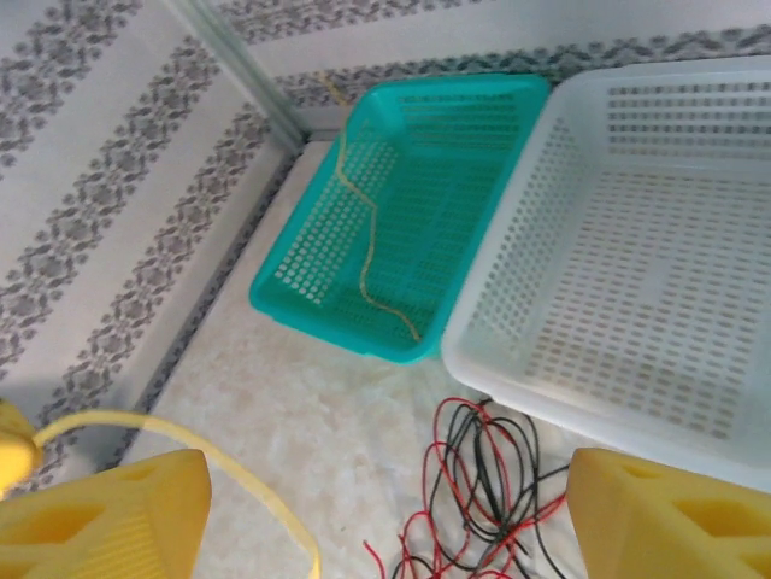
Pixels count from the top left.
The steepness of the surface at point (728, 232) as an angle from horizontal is 1°.
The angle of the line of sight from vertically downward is 41°.
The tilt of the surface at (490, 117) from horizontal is 78°.
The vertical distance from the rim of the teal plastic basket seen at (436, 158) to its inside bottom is 4.0 inches.
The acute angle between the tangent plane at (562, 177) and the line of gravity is 14°.
